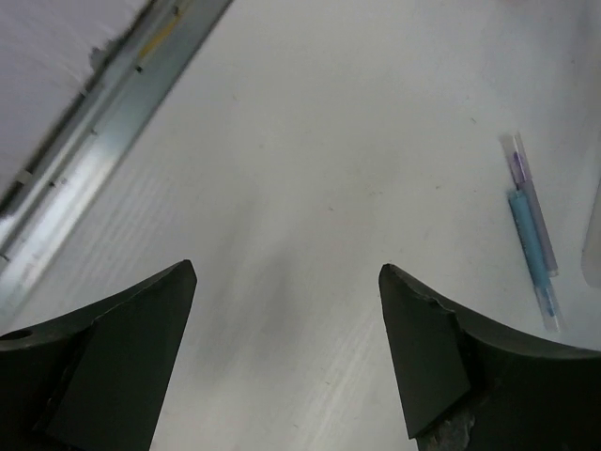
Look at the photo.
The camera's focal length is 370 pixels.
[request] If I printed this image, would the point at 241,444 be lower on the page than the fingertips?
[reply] Yes
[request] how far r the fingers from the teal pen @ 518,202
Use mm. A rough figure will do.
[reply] Approx. 232 millimeters
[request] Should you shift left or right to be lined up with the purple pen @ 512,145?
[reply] Right
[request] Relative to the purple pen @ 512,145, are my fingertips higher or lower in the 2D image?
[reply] Lower
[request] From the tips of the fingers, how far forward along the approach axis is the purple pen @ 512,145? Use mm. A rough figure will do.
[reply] Approx. 166 millimeters
